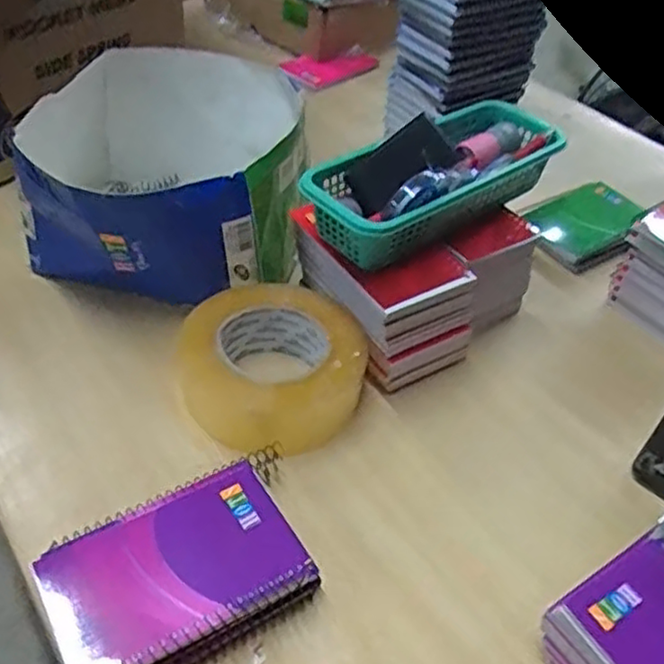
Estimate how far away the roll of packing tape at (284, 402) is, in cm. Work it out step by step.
Edges: (177, 359), (368, 359)
Actual span ≈ 14.1 cm
Span in pixels = 368 - 177 = 191 px
Focal length ≈ 690 px
Depth = focal length * actual span / span in pixels = 690 * 14.1 / 191 = 50.9 cm
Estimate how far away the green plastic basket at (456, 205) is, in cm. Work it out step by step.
Edges: (317, 232), (551, 126)
Actual span ≈ 19.8 cm
Span in pixels = sqrt((551 - 317)^2 + (232 - 126)^2) = 257 px
Depth = focal length * actual span / span in pixels = 690 * 19.8 / 257 = 53.2 cm
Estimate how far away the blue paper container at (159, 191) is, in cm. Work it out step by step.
Edges: (12, 160), (307, 160)
Actual span ≈ 25.4 cm
Span in pixels = 307 - 12 = 295 px
Depth = focal length * actual span / span in pixels = 690 * 25.4 / 295 = 59.4 cm
